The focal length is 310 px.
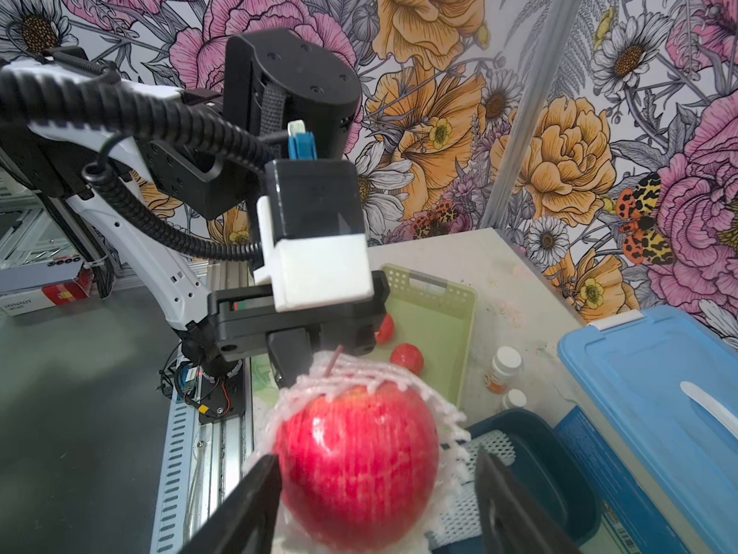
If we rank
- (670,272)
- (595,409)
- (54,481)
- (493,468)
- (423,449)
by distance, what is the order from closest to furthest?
1. (493,468)
2. (423,449)
3. (595,409)
4. (54,481)
5. (670,272)

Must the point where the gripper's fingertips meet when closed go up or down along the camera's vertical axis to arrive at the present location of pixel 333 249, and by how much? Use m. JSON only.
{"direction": "up", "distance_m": 0.063}

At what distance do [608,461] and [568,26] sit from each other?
76.8cm

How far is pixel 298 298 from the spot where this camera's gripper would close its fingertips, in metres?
0.06

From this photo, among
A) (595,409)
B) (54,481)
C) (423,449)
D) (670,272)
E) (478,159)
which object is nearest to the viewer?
(423,449)

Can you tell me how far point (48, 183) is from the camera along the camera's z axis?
0.36 meters

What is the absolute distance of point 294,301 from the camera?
0.10 meters

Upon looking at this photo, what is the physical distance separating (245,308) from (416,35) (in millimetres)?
646

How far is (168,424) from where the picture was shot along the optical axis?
1.661 feet

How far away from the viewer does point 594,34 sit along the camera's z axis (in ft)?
2.01

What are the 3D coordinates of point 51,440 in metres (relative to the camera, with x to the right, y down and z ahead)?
(-0.492, 0.236, 0.486)

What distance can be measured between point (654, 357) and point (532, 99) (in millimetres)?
600

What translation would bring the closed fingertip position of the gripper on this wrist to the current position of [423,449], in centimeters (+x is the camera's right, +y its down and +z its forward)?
(1.5, 0.1, 1.0)

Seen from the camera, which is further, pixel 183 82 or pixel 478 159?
pixel 478 159

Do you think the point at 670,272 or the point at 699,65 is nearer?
the point at 699,65

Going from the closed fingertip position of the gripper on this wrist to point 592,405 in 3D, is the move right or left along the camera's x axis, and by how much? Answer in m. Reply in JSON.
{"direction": "right", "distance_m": 0.291}

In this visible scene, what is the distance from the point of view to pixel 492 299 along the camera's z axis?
2.360ft

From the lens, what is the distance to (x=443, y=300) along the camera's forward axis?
0.66m

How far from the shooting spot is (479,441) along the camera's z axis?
0.45m

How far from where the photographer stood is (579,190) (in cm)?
68.7

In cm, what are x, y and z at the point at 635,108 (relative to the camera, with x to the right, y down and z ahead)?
(48.6, -28.5, 56.0)

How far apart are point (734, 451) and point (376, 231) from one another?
0.73m

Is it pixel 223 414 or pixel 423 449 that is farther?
pixel 223 414

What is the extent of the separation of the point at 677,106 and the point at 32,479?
3.692 ft

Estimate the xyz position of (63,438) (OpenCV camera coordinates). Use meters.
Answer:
(-0.475, 0.235, 0.487)

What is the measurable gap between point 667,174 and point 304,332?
68.6 cm

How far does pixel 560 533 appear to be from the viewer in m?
0.06
